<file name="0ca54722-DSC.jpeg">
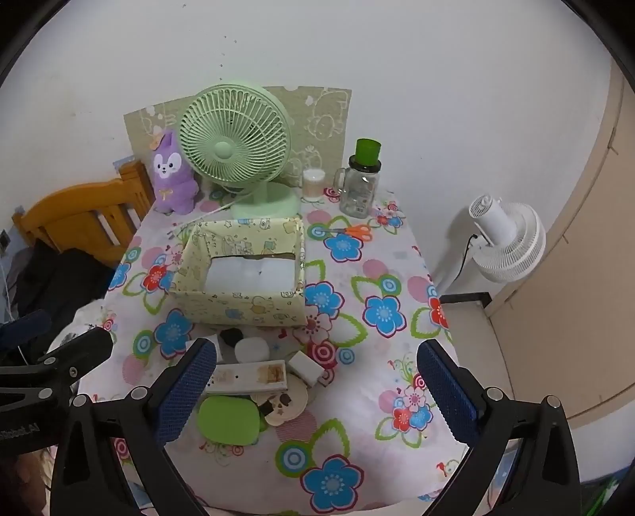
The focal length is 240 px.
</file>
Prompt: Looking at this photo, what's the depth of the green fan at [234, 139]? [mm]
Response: 333 millimetres

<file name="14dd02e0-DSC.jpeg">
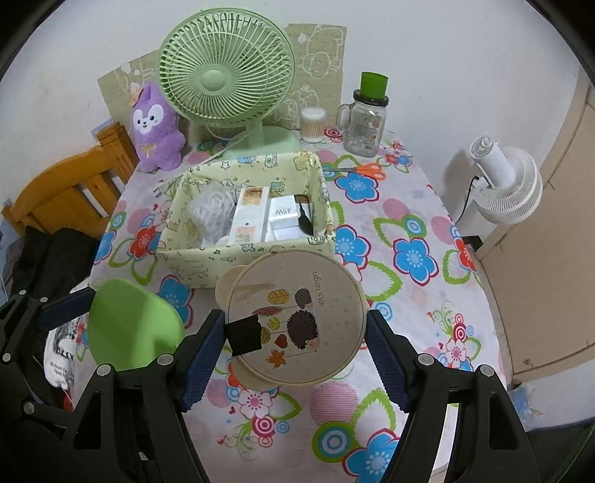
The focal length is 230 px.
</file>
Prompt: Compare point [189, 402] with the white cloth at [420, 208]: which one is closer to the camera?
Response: point [189, 402]

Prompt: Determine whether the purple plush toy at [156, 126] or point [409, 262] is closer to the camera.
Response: point [409, 262]

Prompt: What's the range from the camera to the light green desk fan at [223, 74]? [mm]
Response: 224 millimetres

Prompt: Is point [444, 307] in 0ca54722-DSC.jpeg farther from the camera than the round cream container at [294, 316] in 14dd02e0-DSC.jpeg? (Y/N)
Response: Y

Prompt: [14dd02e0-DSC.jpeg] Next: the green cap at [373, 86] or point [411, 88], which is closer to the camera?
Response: the green cap at [373, 86]

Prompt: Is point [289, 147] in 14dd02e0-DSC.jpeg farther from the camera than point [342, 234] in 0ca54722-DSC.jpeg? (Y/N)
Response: N

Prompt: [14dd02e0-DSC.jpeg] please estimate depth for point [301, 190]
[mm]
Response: 348 millimetres

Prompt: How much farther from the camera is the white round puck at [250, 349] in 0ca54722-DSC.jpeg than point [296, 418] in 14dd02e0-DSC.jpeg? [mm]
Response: 133 millimetres

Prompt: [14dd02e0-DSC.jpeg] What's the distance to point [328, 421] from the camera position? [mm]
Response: 211 millimetres

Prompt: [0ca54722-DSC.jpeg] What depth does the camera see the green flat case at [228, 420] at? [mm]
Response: 284 millimetres

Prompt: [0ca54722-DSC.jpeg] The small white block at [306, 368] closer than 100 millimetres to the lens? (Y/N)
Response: N

